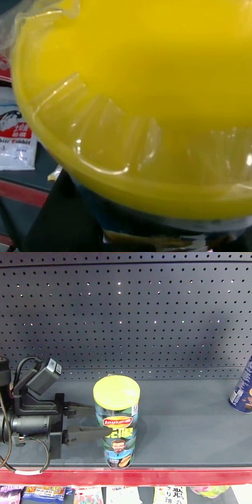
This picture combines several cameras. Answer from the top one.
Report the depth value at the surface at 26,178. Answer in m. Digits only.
0.632
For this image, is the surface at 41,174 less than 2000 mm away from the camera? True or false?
True
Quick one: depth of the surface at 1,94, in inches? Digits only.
27.6
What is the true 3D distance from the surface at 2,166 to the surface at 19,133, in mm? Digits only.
85
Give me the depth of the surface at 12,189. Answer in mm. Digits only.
635
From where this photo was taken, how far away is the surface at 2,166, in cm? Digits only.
63.6
